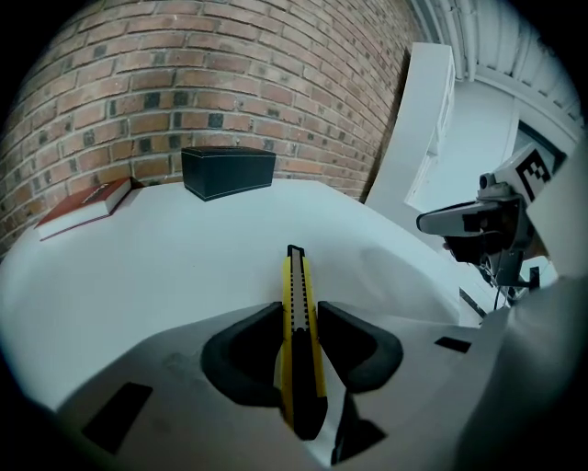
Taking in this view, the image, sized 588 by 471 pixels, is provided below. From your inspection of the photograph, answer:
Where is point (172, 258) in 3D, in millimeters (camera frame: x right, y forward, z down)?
(-145, 129, 27)

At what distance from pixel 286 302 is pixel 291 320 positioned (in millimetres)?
15

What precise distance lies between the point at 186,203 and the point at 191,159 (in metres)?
0.089

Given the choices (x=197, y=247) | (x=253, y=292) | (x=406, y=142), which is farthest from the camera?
(x=406, y=142)

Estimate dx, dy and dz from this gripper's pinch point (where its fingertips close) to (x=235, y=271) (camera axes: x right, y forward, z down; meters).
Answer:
(-0.074, 0.031, -0.014)

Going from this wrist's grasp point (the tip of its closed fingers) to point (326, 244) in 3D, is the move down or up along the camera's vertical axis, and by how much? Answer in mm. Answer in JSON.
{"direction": "up", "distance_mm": 40}

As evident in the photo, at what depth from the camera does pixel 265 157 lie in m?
0.314

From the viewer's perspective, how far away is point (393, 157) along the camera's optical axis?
2.303 ft

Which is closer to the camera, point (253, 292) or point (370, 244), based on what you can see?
point (253, 292)

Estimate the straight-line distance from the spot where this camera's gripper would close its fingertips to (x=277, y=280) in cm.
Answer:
4.6

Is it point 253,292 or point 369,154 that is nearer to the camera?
point 253,292

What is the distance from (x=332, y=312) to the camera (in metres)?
0.079

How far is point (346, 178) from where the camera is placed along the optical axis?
0.761 metres

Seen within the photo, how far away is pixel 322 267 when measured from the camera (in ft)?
0.571

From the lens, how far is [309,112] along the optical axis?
1.353 feet

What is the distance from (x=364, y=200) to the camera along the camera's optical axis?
105.8cm

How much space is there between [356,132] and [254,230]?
0.757 meters

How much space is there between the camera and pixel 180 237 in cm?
15.8

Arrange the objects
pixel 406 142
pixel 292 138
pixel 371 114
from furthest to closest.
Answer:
pixel 406 142 > pixel 371 114 > pixel 292 138

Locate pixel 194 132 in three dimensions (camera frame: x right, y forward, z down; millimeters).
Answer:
(-275, 272, -278)

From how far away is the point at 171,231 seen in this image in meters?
0.162

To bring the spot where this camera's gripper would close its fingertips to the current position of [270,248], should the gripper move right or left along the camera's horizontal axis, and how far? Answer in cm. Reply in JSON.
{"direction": "left", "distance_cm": 4.2}

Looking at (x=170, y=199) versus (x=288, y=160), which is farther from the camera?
(x=288, y=160)

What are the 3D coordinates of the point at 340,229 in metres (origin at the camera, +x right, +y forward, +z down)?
(0.086, 0.265, -0.013)

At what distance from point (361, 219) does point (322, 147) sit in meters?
0.407

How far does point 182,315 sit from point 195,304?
15mm

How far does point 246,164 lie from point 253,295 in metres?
0.279
